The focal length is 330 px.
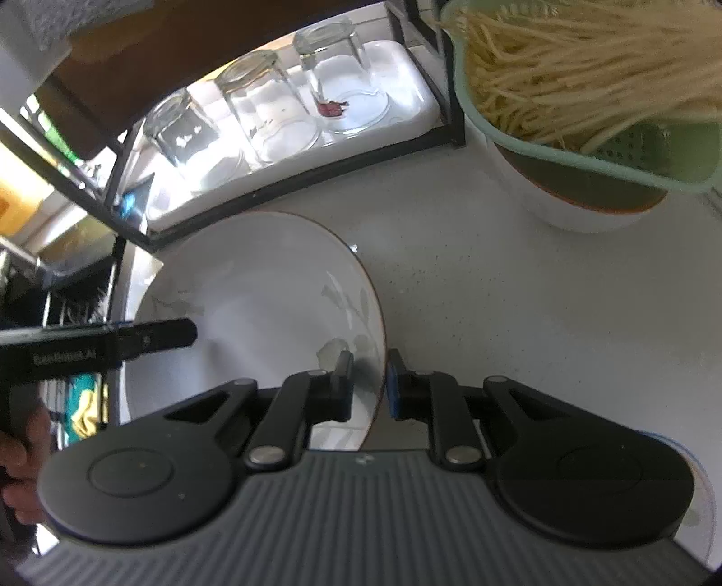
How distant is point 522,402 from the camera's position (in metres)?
0.08

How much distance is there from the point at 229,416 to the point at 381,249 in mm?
161

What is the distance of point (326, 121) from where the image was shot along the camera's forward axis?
0.25m

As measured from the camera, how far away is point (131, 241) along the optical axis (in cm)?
25.0

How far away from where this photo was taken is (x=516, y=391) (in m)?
0.08

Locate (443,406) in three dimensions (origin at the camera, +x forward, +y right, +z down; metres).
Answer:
(0.075, 0.019, 0.032)

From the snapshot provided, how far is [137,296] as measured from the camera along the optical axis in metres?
0.26

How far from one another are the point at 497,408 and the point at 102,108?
1.105ft

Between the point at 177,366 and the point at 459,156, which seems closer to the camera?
the point at 177,366

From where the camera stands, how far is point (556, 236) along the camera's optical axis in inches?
7.41

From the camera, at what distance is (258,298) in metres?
0.20

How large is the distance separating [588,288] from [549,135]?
10.2 cm

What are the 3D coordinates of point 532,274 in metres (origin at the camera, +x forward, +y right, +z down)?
(0.183, 0.101, -0.001)

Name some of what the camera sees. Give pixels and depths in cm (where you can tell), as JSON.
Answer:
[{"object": "colander", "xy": [688, 154]}, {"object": "white bowl", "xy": [555, 203], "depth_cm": 13.8}, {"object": "rack", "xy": [289, 185], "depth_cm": 25.1}]

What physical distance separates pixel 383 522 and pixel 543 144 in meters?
0.14

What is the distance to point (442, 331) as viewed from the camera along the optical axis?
0.18m

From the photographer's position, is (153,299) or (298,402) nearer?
(298,402)
